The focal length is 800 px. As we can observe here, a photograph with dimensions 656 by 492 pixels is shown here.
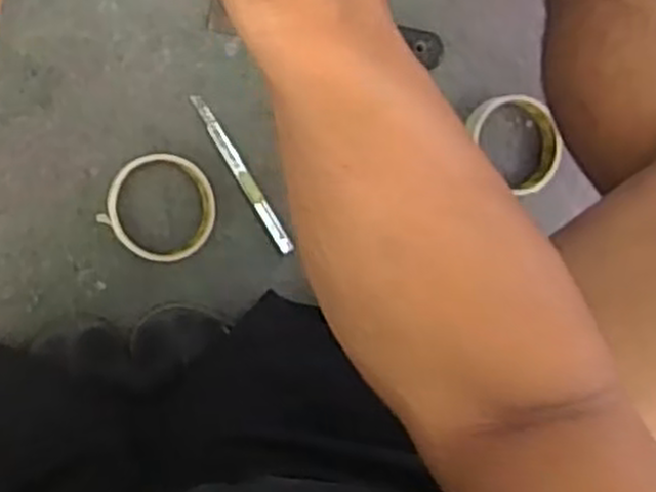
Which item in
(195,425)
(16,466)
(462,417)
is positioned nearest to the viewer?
(462,417)

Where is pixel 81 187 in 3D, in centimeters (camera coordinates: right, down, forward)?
(-19.5, -4.6, 61.5)

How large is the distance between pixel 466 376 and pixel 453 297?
3.6cm

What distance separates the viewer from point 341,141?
30.2 cm

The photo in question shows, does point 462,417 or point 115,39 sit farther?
point 115,39

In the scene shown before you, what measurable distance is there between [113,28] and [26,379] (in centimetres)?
28.1

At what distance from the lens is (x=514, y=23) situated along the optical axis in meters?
0.76

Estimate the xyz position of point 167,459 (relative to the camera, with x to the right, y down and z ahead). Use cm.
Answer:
(-12.6, 16.7, 63.1)

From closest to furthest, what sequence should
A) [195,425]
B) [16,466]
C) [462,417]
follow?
[462,417] → [16,466] → [195,425]

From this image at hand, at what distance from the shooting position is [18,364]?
570mm

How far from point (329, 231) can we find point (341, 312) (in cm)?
4.2

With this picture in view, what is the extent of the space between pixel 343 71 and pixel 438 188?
0.06 m

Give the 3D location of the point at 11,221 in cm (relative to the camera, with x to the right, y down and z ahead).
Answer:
(-24.6, -1.7, 59.5)

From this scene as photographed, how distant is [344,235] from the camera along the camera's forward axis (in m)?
0.32

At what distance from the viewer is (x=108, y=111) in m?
0.62

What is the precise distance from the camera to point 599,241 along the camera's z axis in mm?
530

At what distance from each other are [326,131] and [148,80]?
36.6 cm

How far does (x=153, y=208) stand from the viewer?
0.64m

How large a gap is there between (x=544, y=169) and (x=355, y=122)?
1.688ft

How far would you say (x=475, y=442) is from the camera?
35.5 cm

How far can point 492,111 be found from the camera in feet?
2.45
